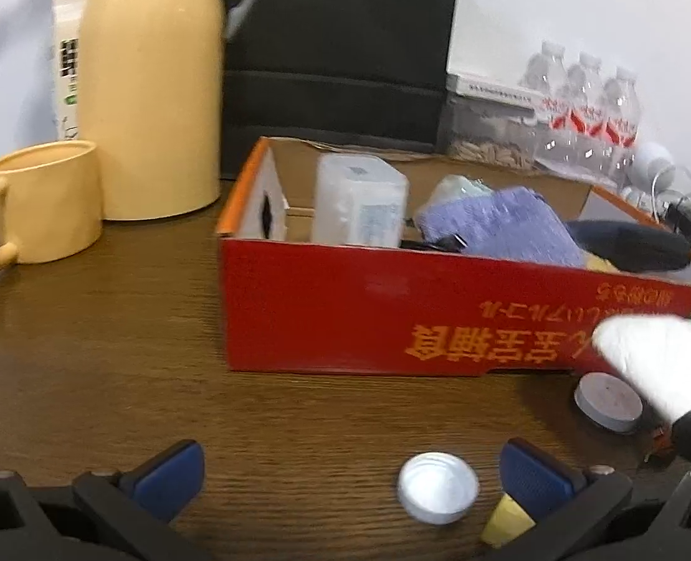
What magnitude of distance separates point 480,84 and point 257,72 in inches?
9.40

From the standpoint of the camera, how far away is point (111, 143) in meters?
0.35

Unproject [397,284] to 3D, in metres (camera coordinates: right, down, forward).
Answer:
(0.022, 0.002, 0.203)

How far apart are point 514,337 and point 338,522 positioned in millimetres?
128

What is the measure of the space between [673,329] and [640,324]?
18 mm

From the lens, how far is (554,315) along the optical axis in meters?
0.22

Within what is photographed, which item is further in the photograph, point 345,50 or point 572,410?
point 345,50

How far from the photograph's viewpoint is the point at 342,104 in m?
0.49

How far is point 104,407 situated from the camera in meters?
0.19

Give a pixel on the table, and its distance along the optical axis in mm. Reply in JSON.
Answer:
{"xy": [76, 349], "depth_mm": 225}

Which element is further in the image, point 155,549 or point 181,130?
point 181,130

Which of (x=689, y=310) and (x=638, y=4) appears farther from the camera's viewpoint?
(x=638, y=4)

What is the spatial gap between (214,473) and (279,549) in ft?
0.14

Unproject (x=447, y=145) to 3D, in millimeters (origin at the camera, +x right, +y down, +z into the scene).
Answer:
(120, -164, 535)

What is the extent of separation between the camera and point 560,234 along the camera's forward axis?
0.814 ft

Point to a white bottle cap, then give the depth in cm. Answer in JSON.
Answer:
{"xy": [438, 489], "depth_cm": 15.9}

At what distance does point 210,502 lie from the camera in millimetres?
155

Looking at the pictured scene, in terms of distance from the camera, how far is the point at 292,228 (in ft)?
1.28

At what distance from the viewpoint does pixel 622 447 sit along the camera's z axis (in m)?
0.20
